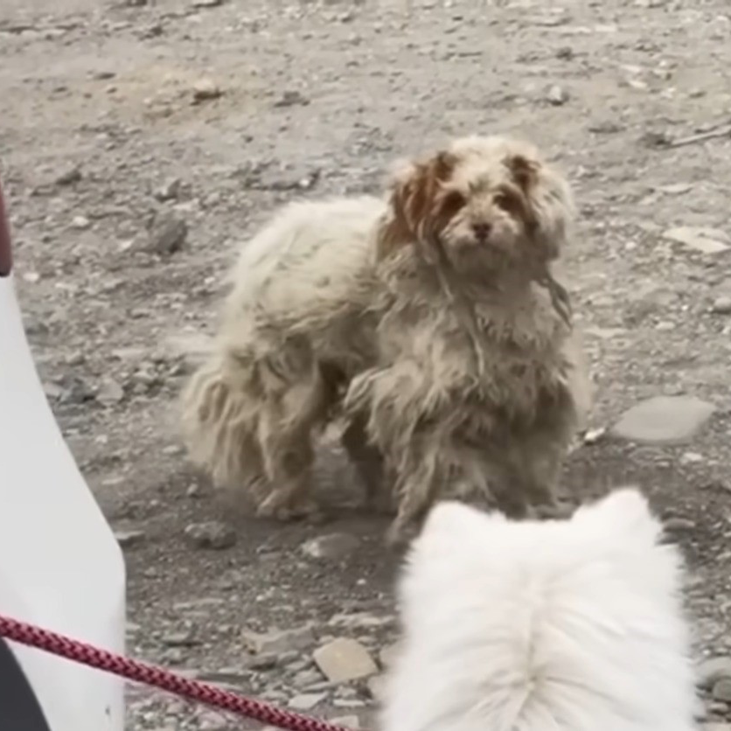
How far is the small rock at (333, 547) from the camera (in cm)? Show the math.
Endpoints: (301, 552), (360, 541)
True size: about 14.3 cm
Size in pixels = sqrt((360 - 301)^2 + (552 - 541)^2) = 60 px
Focal length: about 2020 px
Distance = focal length * true size / size in pixels = 2020 * 14.3 / 60 = 481.4 cm
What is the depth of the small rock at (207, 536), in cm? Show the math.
Endpoints: (184, 535), (236, 535)
True size: about 12.9 cm
Size in pixels = 236 - 184 = 52 px
Distance = focal length * true size / size in pixels = 2020 * 12.9 / 52 = 501.1 cm
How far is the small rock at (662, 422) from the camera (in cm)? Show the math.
Endpoints: (614, 422), (710, 419)
True size: about 25.0 cm
Size in pixels = sqrt((710 - 614)^2 + (422 - 419)^2) = 96 px
Distance = focal length * true size / size in pixels = 2020 * 25.0 / 96 = 526.0 cm
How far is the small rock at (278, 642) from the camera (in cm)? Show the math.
Endpoints: (245, 643), (314, 637)
True size: about 15.1 cm
Size in pixels = sqrt((314 - 245)^2 + (643 - 637)^2) = 69 px
Distance = focal length * true size / size in pixels = 2020 * 15.1 / 69 = 442.1 cm
